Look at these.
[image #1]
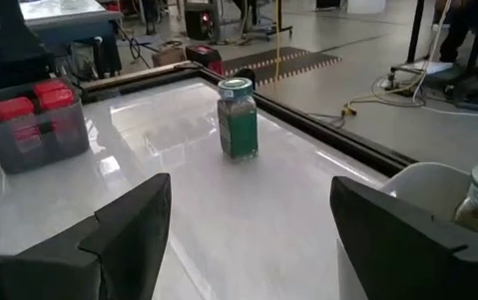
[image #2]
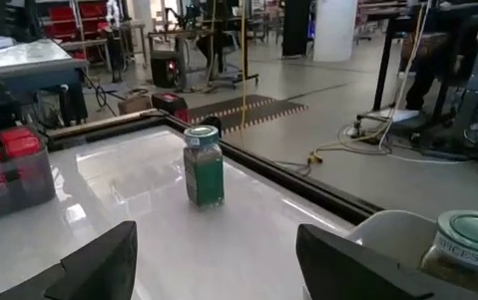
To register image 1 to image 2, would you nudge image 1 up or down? Down
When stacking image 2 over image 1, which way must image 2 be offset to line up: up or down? Up
